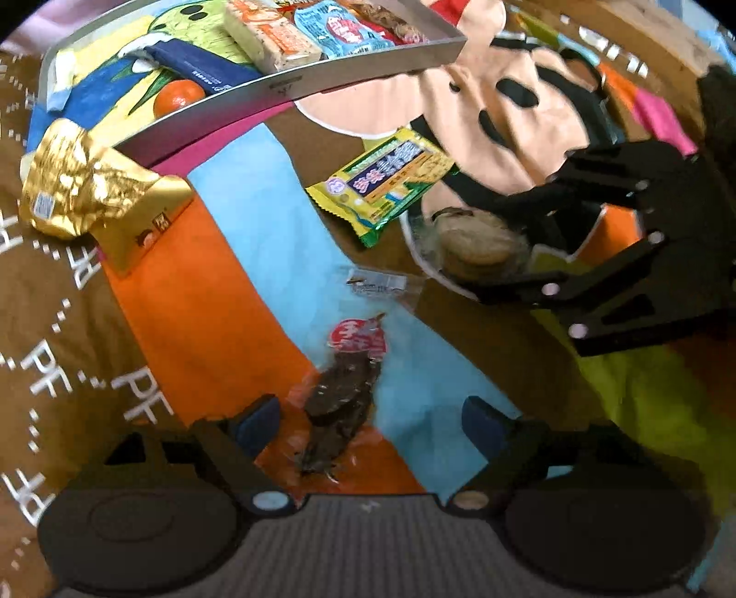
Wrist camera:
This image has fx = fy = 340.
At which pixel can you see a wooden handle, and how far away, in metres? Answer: There isn't a wooden handle in this view.
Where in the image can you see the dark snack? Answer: (x=342, y=400)
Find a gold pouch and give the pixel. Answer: (x=99, y=189)
